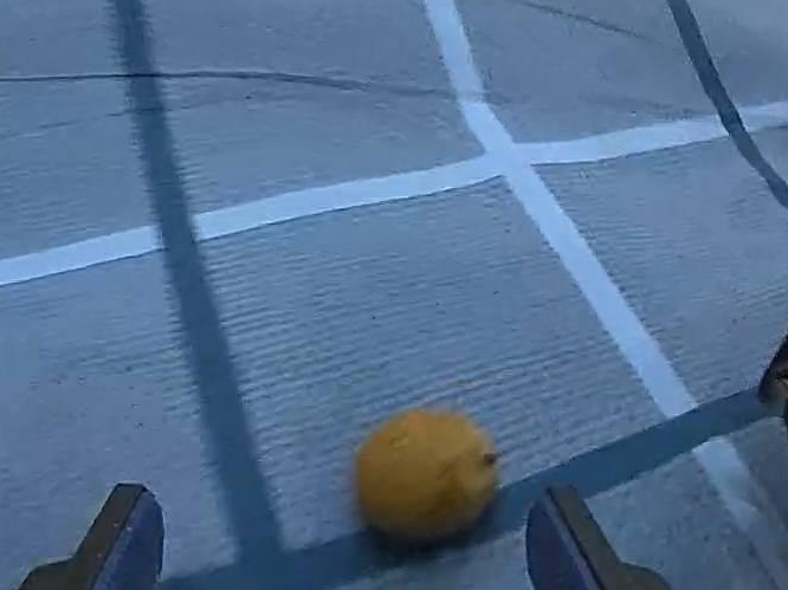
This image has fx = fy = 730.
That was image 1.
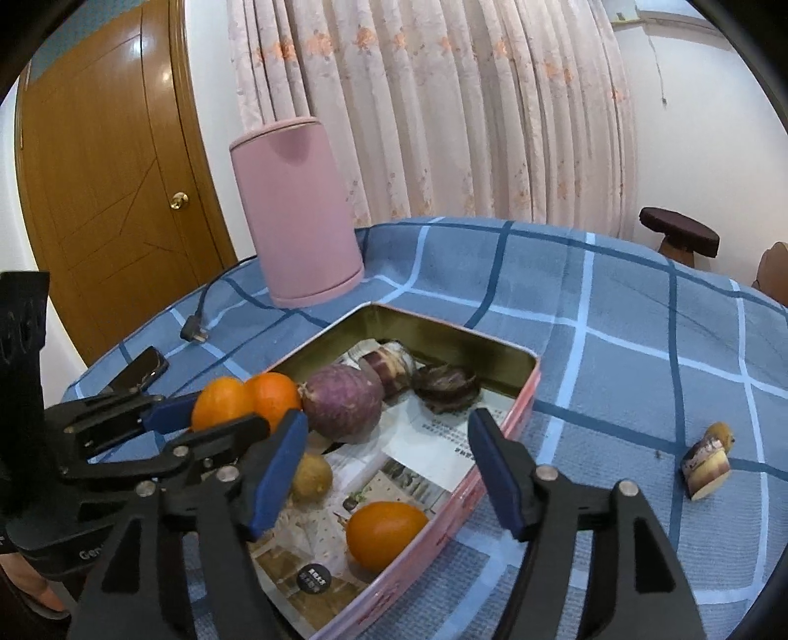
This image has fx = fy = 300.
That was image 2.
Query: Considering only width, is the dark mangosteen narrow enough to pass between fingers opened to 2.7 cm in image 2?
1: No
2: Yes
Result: 1
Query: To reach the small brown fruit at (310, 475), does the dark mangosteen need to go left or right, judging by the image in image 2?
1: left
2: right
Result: 1
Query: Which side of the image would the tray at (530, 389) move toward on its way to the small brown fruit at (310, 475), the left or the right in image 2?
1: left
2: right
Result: 1
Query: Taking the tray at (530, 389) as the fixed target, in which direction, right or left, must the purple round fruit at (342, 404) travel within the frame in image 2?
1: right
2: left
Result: 1
